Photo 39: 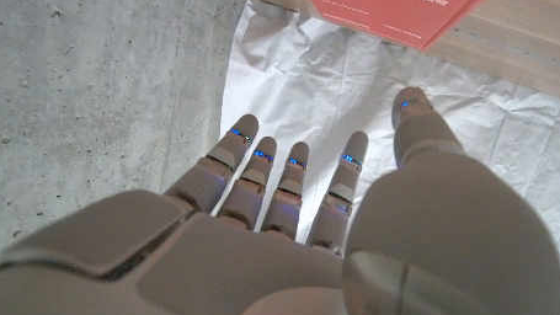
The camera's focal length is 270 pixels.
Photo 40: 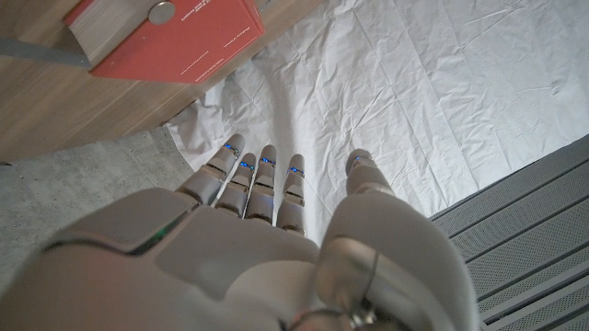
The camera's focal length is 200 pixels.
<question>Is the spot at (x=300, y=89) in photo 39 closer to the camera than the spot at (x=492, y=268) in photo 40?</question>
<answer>yes</answer>
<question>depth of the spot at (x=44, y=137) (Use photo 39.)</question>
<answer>about 39 centimeters</answer>
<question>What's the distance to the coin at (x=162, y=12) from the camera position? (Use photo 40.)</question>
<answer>about 17 centimeters</answer>
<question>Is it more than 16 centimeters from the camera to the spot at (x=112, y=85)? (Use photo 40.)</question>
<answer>yes</answer>
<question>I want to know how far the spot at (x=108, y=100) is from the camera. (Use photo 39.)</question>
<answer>about 46 centimeters</answer>
